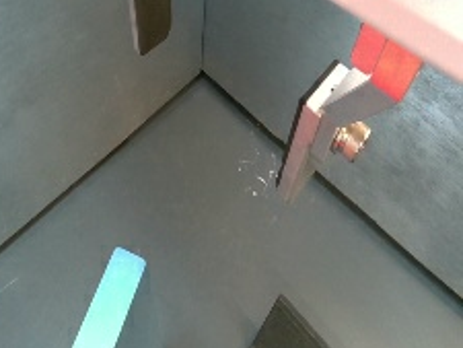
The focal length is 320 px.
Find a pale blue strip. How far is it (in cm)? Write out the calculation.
Pixel: (108, 314)
Endpoints: (89, 307), (123, 320)
Size in pixels = √((123 − 89)² + (320 − 307)²) = 36 px
Real size ≈ 1.5 cm
Depth = focal length × real size / size in pixels = 320 × 1.5 / 36 = 13.3 cm
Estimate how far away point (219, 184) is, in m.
0.342
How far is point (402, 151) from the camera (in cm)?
29.7
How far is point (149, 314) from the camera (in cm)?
16.5
